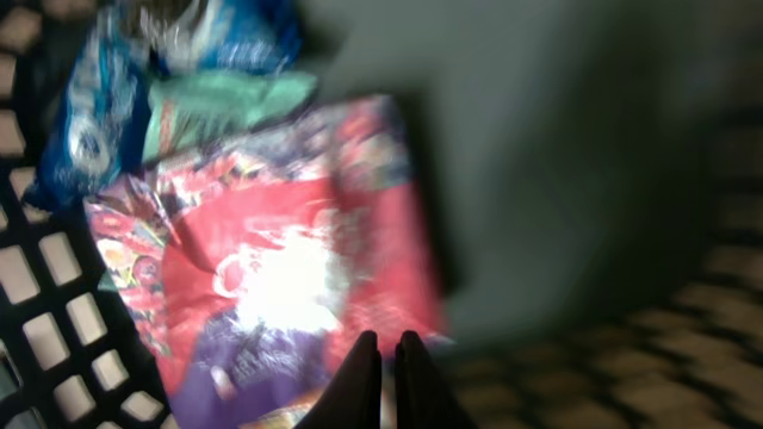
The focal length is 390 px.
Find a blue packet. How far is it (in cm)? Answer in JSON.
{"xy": [93, 149], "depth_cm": 18.6}
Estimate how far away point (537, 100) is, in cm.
21.5
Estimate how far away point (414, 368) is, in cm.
7.3
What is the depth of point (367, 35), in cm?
20.8
